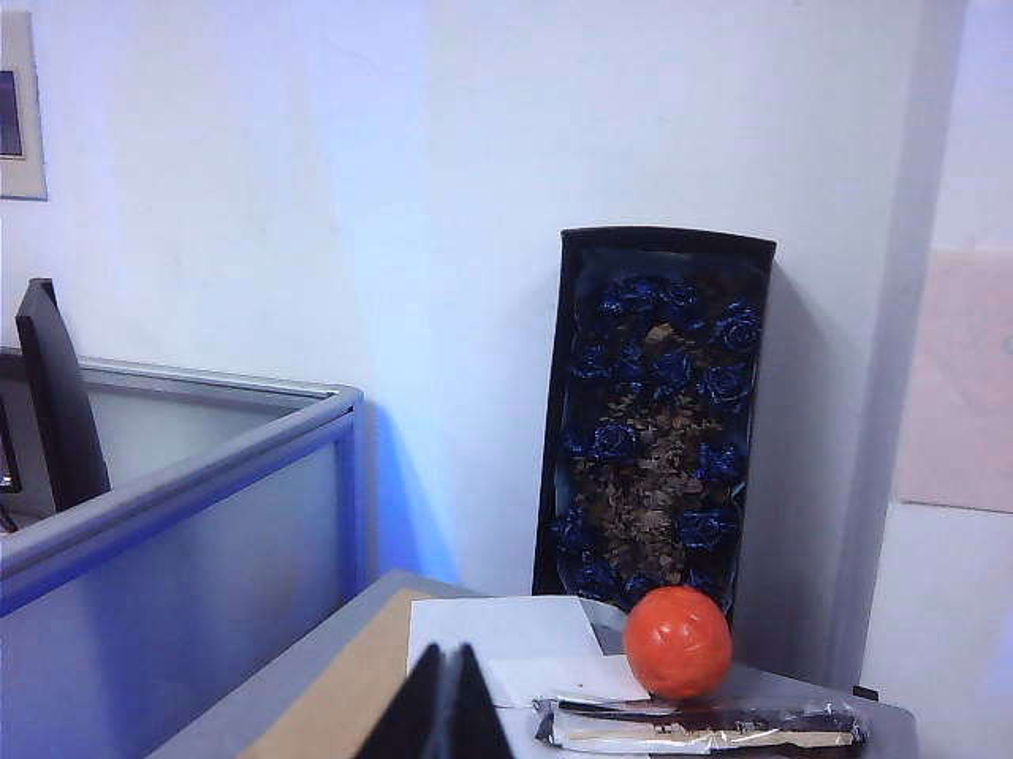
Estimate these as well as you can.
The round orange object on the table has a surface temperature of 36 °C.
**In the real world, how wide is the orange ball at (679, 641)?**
approx. 7.7 centimeters

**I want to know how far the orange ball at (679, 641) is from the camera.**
approx. 49.5 centimeters

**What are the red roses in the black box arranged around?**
The roses are blue, around dried brown pieces.

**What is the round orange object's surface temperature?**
36 °C

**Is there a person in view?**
No, nobody is visible.

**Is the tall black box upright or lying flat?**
It is standing upright against the wall.

